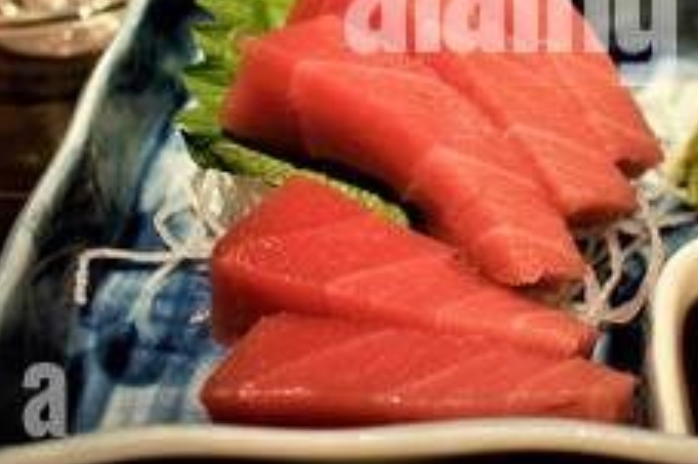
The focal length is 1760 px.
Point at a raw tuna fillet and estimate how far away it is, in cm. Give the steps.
Location: (398, 376)
Edge pixels: (213, 373), (631, 385)
Apparent span = sqrt((631 - 213)**2 + (385 - 373)**2) = 418 px
Actual span ~ 6.3 cm
Distance from the camera = focal length * actual span / apparent span = 1760 * 6.3 / 418 = 26.5 cm
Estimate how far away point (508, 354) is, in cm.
27.1
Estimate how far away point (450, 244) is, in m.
0.29
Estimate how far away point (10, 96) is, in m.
0.35
